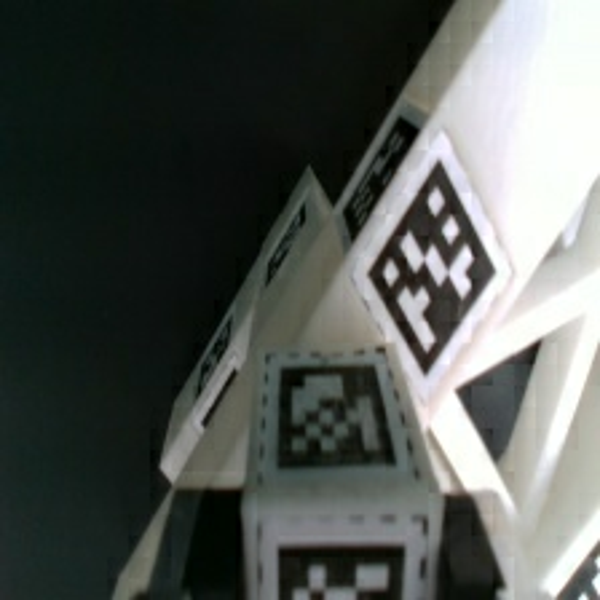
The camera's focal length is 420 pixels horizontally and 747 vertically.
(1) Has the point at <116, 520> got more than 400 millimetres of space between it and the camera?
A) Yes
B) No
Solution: B)
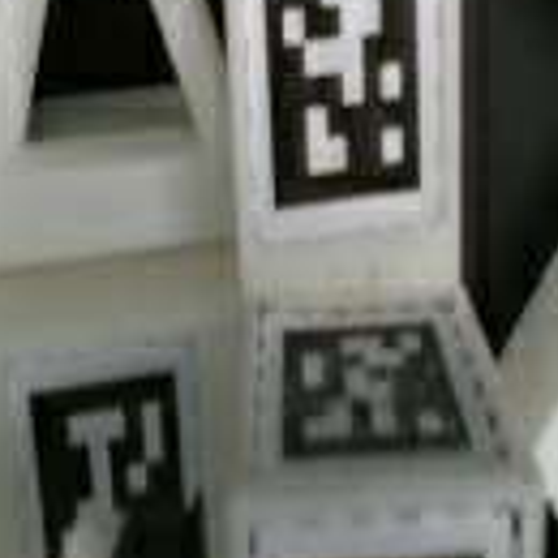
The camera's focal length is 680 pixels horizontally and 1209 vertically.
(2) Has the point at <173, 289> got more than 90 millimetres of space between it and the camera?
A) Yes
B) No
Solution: A)
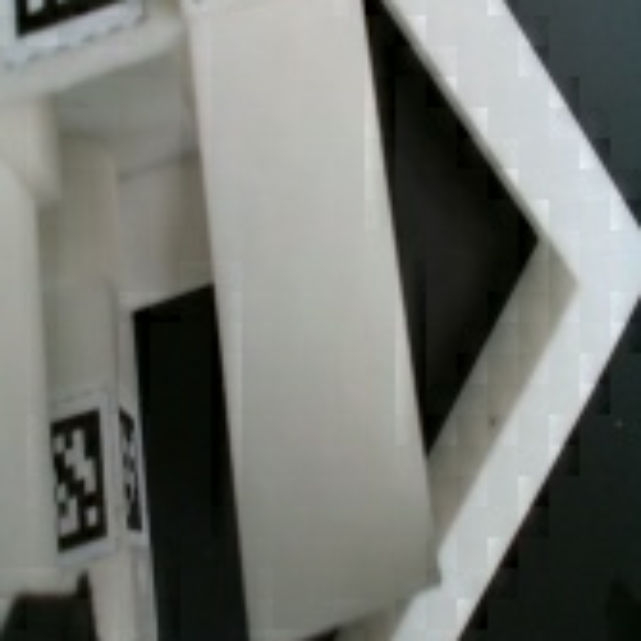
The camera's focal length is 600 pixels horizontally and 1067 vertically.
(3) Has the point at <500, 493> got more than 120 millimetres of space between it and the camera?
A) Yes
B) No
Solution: A)
